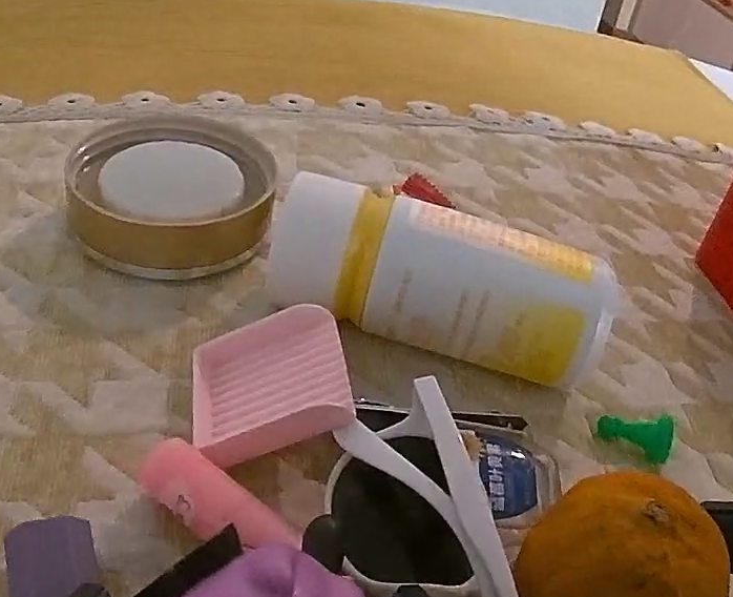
[request] Guess how far pixel (51, 57) is from the lens. (Unit: cm) Format: JSON
[reply] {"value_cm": 38}
[request] Guess how far pixel (247, 387) is from the lens. (Unit: cm) Format: JSON
[reply] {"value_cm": 21}
[request] Guess how far pixel (225, 439) is from the lens. (Unit: cm) Format: JSON
[reply] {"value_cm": 19}
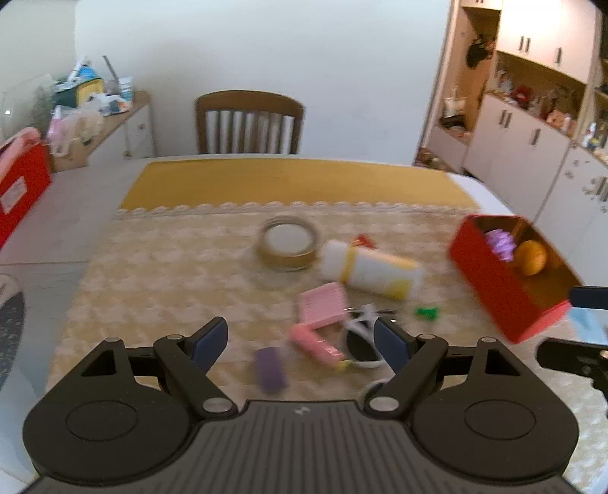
[request] Guess how far pixel (417, 319) is from the lens. (Unit: cm) Format: JSON
[reply] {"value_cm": 29}
[request] Guess how far pixel (173, 329) is from the lens. (Unit: cm) Format: JSON
[reply] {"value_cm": 25}
[request] Guess how far pixel (346, 234) is from the lens. (Unit: cm) Format: JSON
[reply] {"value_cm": 38}
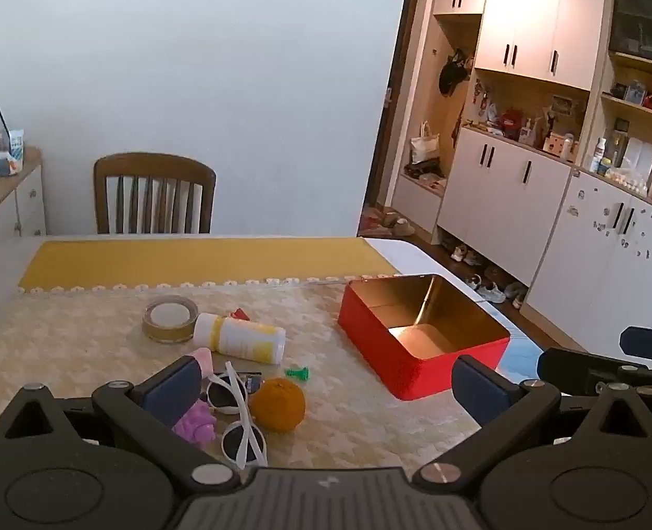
[request] Guess how far pixel (284, 22) is from the lens. (Unit: cm) Format: JSON
[reply] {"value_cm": 117}
[request] Guess how far pixel (89, 261) is from the lens. (Unit: cm) Format: JSON
[reply] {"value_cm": 57}
[request] Guess how far pixel (588, 139) is from the lens. (Unit: cm) Format: JSON
[reply] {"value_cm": 174}
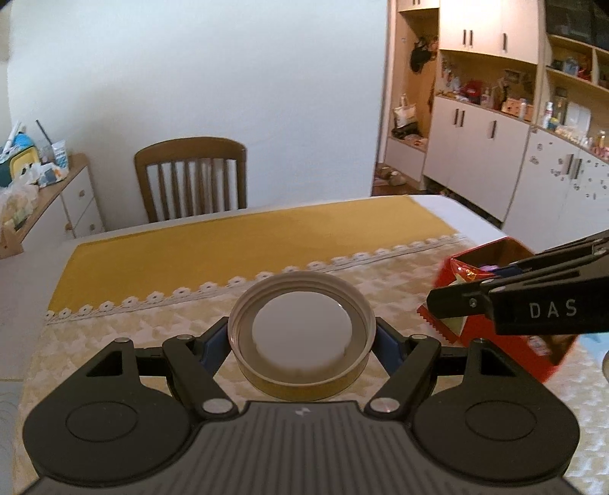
[request] Guess how far pixel (436, 256) is from the lens. (Unit: cm) Format: JSON
[reply] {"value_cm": 41}
[request] Guess how far pixel (428, 345) is from the lens. (Unit: cm) Format: JSON
[reply] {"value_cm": 9}
[request] Guess how far pixel (404, 37) is from the lens. (Unit: cm) Format: JSON
[reply] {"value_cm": 220}
